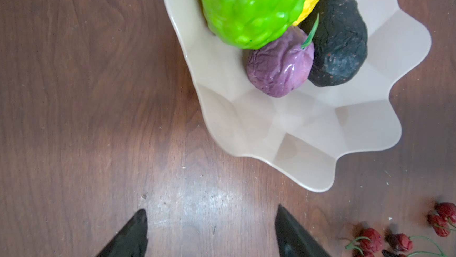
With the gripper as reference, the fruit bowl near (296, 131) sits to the right.
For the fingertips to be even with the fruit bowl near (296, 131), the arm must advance 0.09 metres.
